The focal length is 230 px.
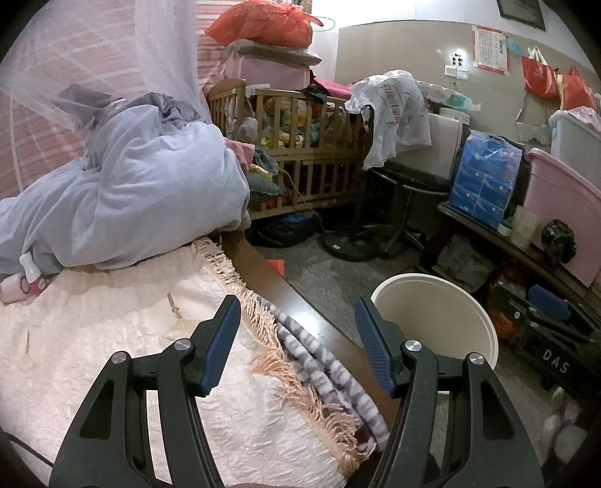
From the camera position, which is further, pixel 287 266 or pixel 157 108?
pixel 287 266

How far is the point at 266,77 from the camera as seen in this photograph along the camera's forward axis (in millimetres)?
1020

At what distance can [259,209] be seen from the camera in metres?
1.118

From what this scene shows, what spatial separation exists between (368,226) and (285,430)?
134.5cm

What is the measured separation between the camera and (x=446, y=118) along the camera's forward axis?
0.873 metres

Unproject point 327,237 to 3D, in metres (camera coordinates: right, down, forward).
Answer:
(0.177, -0.044, 1.345)

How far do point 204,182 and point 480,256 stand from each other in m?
1.086

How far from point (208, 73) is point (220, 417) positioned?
1.712m

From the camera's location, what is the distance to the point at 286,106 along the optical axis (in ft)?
2.988

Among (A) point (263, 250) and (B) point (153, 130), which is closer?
(B) point (153, 130)

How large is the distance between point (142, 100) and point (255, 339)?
1.899 ft

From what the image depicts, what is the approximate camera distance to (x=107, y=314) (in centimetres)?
28.5

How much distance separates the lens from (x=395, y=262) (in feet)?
4.078

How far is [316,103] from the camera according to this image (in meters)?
0.967

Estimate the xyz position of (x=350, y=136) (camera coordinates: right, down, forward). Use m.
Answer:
(0.303, -0.620, 1.195)

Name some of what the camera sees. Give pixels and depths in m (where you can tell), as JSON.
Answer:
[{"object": "blue duvet", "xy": [143, 188], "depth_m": 0.309}, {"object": "cream bedspread", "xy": [94, 338]}, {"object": "pink-and-white bottle", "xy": [30, 276]}]

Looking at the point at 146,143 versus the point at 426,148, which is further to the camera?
the point at 426,148

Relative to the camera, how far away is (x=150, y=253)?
1.154 ft
